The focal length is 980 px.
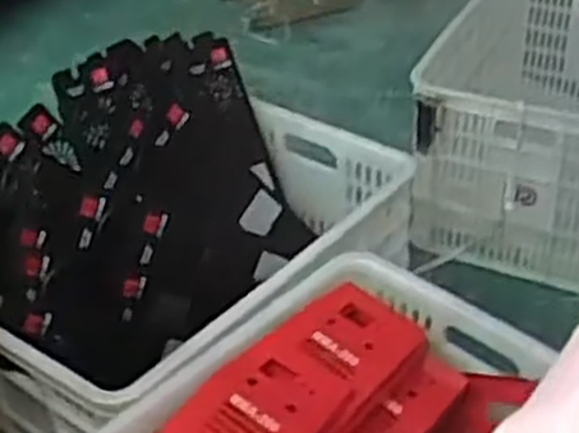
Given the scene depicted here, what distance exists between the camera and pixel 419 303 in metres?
1.241

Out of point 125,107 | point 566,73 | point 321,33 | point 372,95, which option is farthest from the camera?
point 321,33

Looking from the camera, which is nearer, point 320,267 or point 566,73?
point 320,267

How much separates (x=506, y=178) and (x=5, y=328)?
2.728ft

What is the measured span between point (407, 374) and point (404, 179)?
337mm

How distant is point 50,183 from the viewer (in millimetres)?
1423

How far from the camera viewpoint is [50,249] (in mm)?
1338

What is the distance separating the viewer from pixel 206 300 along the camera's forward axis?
58.20 inches

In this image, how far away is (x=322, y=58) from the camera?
2.282 m

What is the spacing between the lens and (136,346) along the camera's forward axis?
132.1 centimetres

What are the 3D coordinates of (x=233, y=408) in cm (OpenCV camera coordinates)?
(-6.4, 21.6, 111.1)

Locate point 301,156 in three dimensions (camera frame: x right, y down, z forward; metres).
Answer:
(0.018, -0.095, 1.543)

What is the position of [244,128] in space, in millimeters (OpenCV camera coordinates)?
(-71, -140, 1550)

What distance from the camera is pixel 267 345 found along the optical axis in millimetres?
1163

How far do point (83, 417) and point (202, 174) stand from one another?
0.444 metres

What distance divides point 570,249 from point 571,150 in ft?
0.652

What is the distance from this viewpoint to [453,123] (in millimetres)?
1601

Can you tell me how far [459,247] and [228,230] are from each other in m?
0.477

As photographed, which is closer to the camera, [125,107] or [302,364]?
[302,364]

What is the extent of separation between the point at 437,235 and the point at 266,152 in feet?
1.259

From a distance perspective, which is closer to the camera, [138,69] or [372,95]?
[138,69]

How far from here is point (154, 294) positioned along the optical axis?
1448 millimetres

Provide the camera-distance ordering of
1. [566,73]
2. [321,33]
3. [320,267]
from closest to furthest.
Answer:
1. [320,267]
2. [566,73]
3. [321,33]
